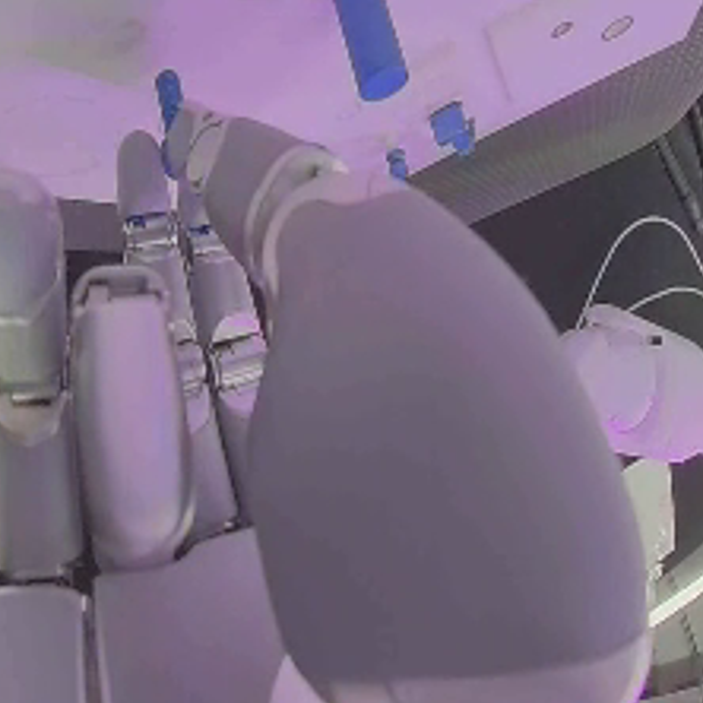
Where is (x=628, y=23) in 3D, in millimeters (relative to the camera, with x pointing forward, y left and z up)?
(206, -181, 157)

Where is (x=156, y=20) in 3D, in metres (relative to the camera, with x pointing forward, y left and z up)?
(0.124, 0.070, 0.094)

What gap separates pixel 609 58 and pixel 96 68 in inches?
13.05

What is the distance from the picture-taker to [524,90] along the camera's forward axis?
0.880 feet

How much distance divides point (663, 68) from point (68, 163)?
0.481 metres

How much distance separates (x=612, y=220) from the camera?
27.15 inches

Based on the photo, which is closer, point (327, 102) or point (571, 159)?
point (327, 102)

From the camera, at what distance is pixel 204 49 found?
0.484 feet

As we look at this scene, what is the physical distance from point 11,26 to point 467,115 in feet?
0.903

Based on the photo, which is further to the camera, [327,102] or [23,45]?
[327,102]

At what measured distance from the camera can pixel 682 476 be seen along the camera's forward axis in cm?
105.3

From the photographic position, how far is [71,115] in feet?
0.498

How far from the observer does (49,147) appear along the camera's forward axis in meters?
0.164

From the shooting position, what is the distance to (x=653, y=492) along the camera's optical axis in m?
1.062

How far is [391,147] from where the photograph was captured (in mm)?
299

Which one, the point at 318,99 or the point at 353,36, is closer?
the point at 353,36

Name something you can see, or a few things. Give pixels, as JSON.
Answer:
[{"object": "small blue peg", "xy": [169, 93]}]

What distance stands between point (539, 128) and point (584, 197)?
15.64 inches
